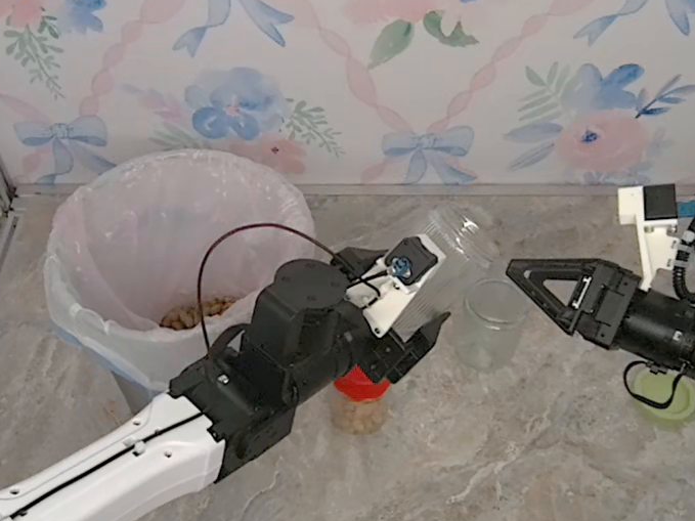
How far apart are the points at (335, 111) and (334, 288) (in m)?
0.625
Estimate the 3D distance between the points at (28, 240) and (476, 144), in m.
0.713
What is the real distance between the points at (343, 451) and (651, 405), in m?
0.404
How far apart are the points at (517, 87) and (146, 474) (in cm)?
83.5
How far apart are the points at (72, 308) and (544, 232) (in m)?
0.745
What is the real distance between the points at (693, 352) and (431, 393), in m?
0.439
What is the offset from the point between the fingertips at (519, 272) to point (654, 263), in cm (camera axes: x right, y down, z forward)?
10.1, -0.8, -5.0
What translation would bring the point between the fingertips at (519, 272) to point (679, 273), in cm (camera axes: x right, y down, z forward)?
12.0, 0.1, -5.4
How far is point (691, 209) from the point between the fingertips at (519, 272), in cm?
15.1
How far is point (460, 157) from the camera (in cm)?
122.8
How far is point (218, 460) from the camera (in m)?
0.554
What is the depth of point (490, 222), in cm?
120.0
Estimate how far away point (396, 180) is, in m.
1.263
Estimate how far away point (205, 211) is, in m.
0.937
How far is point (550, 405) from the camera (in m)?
0.992
